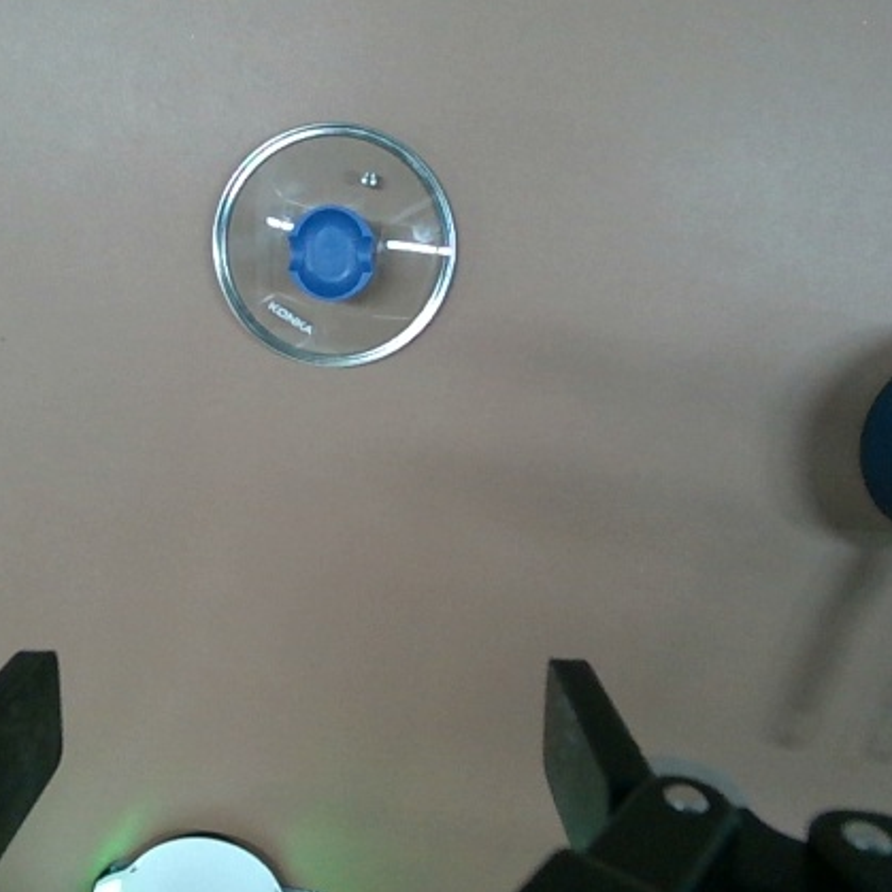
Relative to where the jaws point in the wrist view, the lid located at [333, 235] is 13 cm up.
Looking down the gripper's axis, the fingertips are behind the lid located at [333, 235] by 38 cm.
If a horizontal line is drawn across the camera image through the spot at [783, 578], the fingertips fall below it.
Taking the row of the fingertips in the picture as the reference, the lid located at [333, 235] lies above it.
